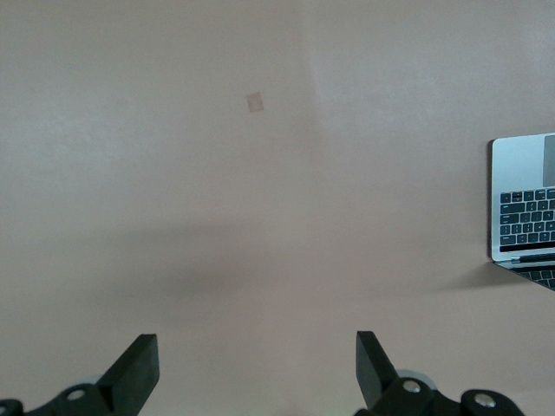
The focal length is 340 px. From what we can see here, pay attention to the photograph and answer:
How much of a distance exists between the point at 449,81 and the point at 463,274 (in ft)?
1.08

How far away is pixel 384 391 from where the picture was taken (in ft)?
0.36

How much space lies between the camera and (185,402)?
653mm

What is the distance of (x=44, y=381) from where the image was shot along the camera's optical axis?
65.4 centimetres

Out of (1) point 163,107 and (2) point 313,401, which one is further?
(2) point 313,401

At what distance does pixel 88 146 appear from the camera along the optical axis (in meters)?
0.57

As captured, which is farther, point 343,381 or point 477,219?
point 343,381

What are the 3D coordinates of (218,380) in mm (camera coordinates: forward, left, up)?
(642, 119, -323)

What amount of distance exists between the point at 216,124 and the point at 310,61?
0.18m

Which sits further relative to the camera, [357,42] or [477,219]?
[477,219]

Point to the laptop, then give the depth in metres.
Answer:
(524,208), 0.562 metres

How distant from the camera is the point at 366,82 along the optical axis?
538 mm

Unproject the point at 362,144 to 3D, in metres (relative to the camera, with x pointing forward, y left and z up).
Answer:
(0.555, -0.137, 0.112)

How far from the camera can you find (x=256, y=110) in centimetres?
55.1

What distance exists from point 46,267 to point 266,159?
1.480 ft

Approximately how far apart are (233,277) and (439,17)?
1.776 feet

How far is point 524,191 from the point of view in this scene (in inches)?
21.93

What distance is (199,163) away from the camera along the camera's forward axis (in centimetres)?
56.9
